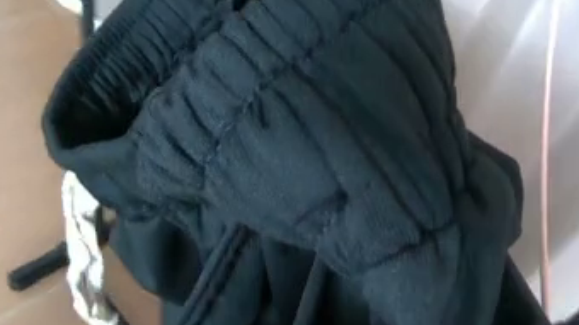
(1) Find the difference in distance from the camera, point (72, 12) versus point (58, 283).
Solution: around 0.58 meters
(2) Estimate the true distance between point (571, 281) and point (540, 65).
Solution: around 0.35 meters
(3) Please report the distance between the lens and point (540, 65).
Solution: around 0.67 meters
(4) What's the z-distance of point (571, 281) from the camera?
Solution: around 0.78 meters
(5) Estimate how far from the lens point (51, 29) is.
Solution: around 1.82 meters
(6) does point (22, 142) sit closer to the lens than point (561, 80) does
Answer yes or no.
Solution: no
